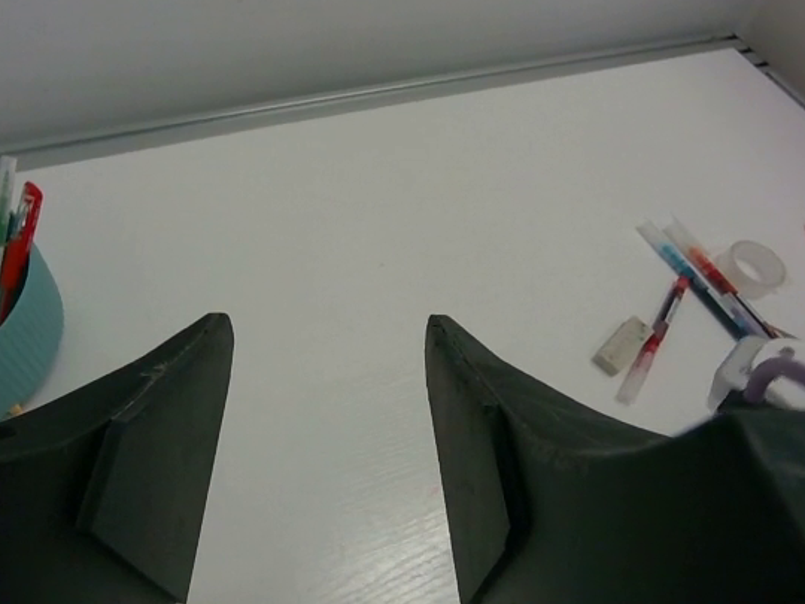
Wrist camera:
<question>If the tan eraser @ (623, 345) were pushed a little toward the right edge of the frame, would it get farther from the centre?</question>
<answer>Yes.</answer>
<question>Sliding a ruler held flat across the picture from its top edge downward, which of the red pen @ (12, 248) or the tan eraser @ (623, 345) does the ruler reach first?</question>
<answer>The red pen.</answer>
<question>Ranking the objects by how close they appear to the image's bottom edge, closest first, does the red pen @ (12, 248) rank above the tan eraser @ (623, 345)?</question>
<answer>No.</answer>
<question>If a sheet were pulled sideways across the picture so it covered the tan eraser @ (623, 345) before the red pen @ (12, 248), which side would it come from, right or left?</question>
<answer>Right.</answer>
